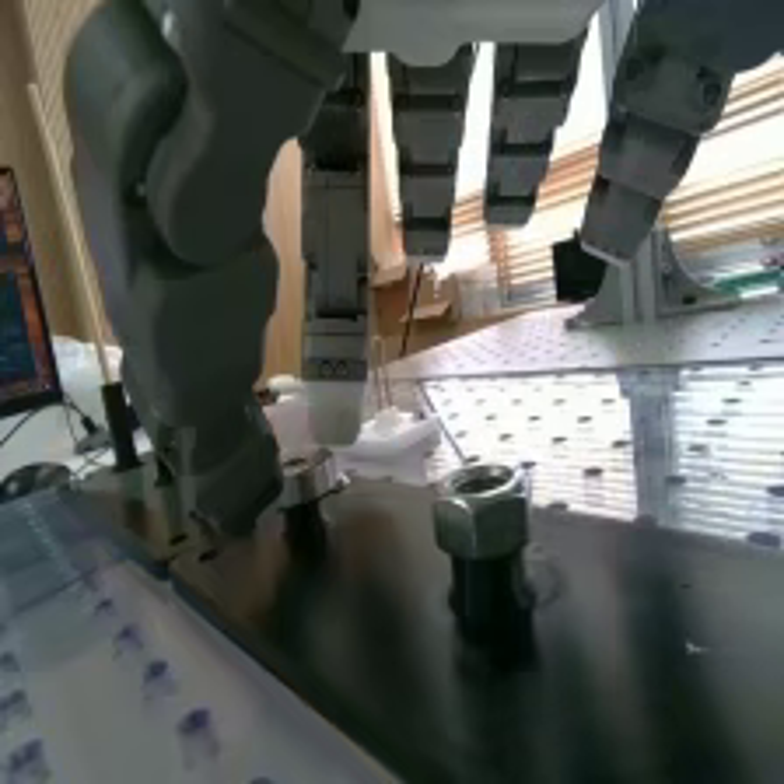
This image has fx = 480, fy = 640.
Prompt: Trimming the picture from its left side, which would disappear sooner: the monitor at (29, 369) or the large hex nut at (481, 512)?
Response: the monitor

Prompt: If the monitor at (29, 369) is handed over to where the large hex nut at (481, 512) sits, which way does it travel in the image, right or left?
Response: right

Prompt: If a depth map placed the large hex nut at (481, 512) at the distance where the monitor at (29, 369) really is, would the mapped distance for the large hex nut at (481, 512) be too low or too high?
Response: too high

